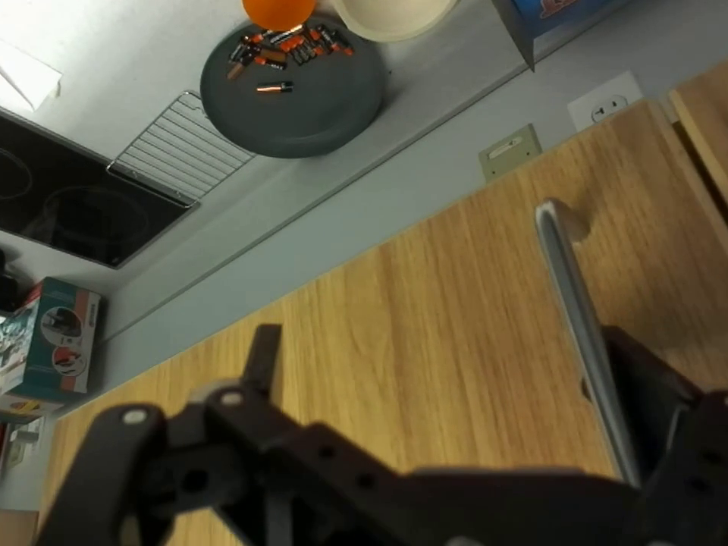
measured depth of the spot at pixel (302, 38) - 721 mm
point-to-point distance the spot at pixel (146, 425)–the spot at pixel (302, 38) - 705 mm
the spot at pixel (447, 77) camera depth - 776 mm
